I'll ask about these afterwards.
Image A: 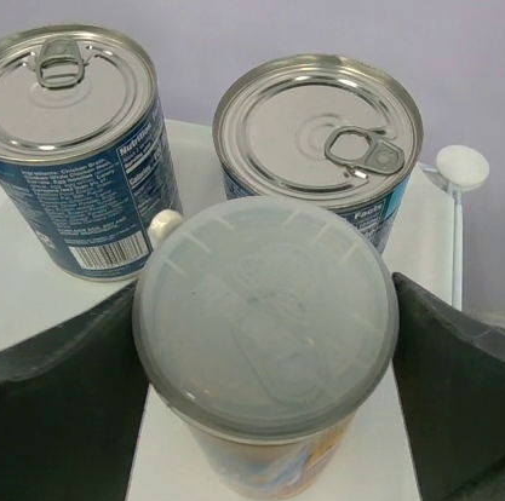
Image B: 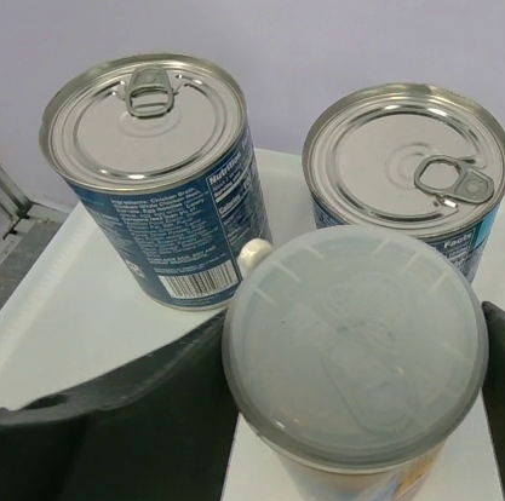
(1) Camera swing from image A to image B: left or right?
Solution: left
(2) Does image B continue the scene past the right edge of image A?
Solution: no
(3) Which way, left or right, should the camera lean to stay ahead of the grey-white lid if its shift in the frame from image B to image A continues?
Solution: left
